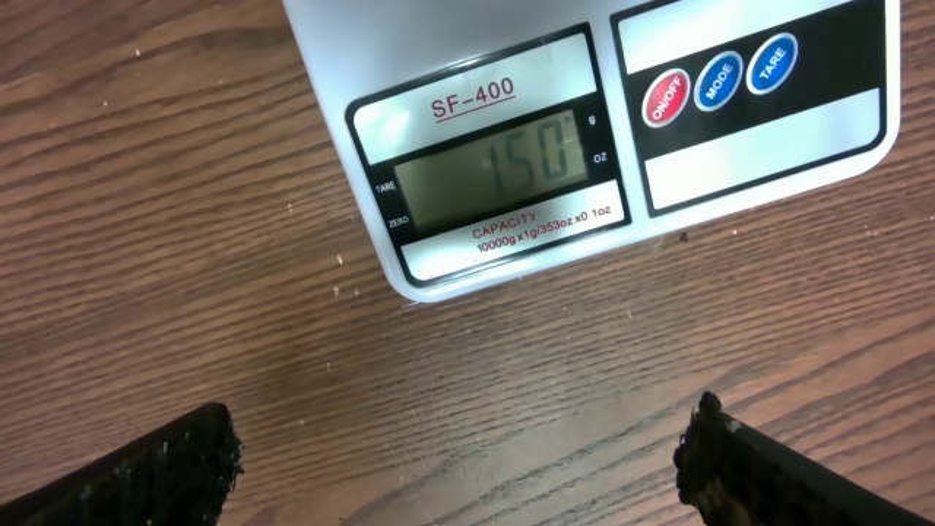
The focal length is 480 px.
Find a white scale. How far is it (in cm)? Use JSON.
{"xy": [482, 219], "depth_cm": 13.8}
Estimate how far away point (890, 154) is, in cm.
14.8
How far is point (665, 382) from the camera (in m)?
0.165
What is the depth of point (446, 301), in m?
0.160
